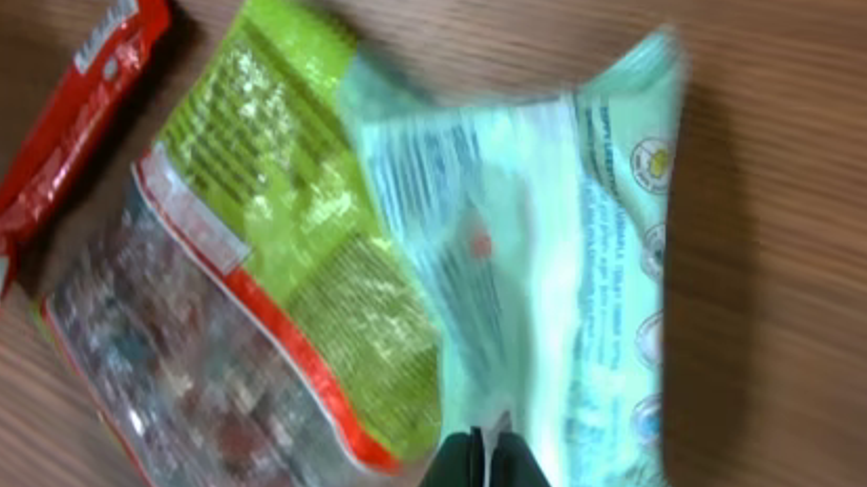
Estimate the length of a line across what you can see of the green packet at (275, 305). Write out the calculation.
Actual span ≈ 12.8 cm
Edges: (162, 129), (383, 474)
Span in pixels = √((383 − 162)² + (474 − 129)²) = 410 px
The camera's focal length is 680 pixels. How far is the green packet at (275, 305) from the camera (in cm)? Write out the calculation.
Distance = focal length × actual span ÷ span in pixels = 680 × 12.8 ÷ 410 = 21.2 cm
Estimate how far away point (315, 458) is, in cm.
20.7
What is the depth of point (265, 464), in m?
0.214
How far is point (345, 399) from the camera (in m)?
0.202
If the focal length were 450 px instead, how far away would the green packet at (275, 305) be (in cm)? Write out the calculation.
Distance = focal length × actual span ÷ span in pixels = 450 × 12.8 ÷ 410 = 14.0 cm
